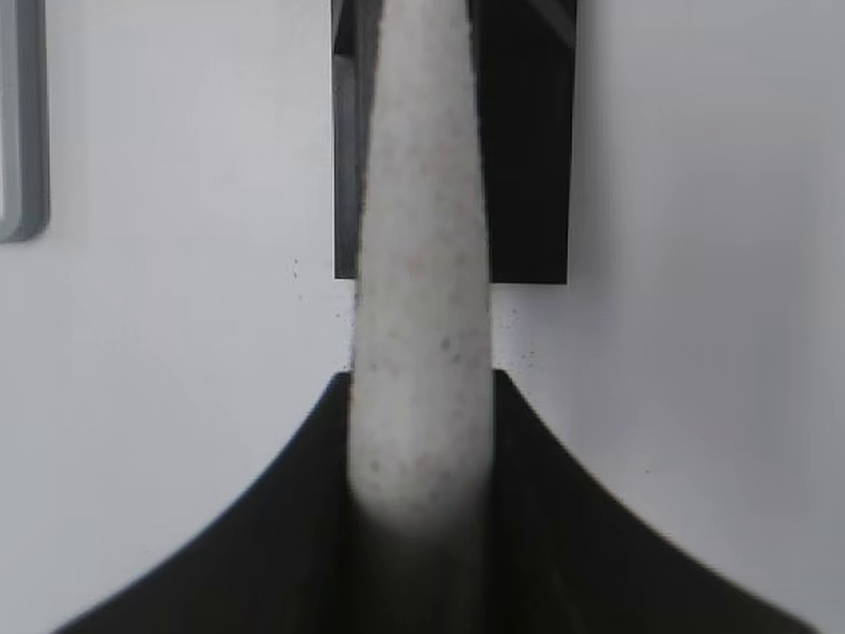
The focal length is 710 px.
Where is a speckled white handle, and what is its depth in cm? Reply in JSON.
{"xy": [421, 437], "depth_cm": 8.6}
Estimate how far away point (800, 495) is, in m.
0.25
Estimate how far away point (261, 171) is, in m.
0.25
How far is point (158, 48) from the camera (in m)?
0.24
